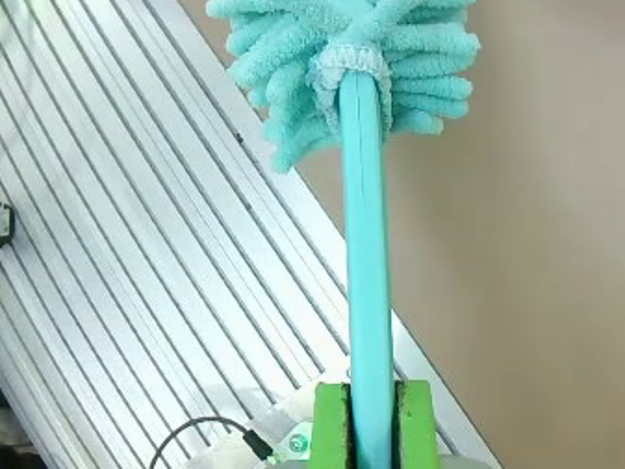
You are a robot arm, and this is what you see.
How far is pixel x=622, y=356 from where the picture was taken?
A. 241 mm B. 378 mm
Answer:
B
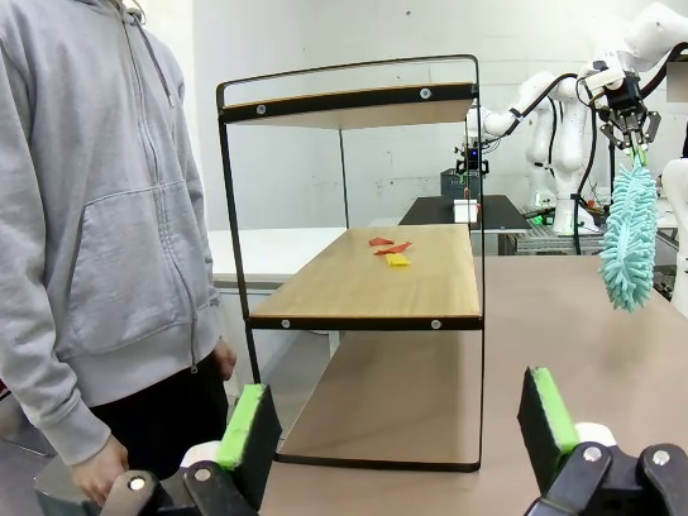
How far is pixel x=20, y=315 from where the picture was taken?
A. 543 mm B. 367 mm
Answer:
B
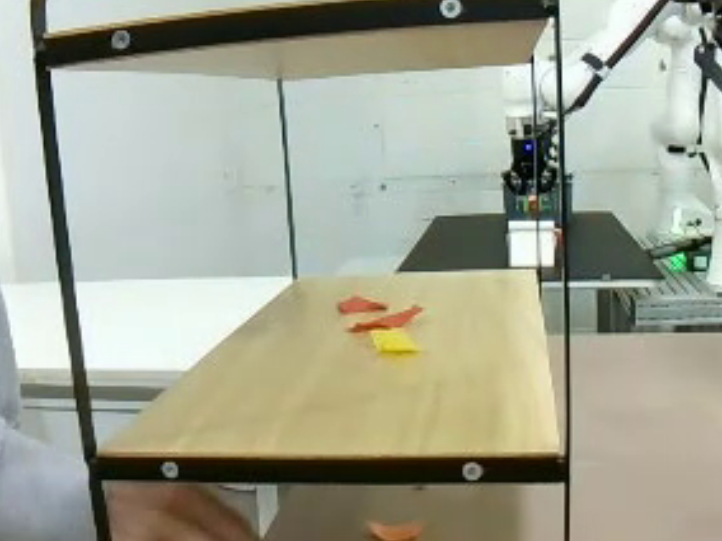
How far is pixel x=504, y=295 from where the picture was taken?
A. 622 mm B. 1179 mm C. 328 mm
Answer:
A
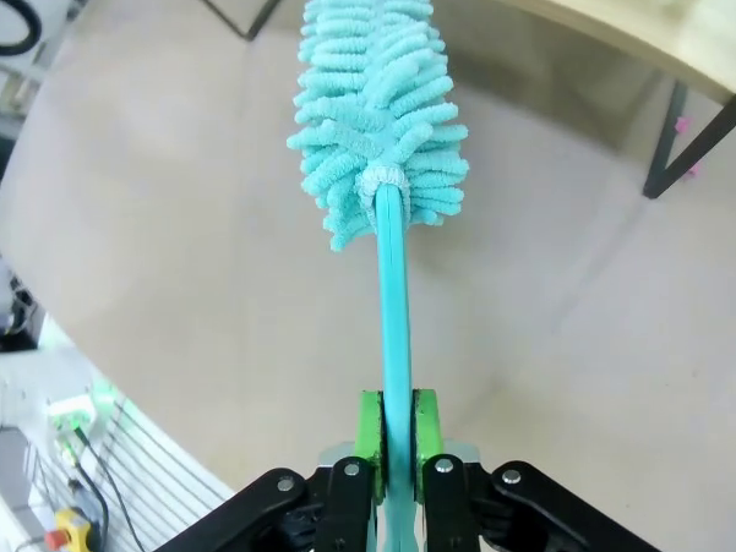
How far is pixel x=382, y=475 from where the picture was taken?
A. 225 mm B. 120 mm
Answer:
B
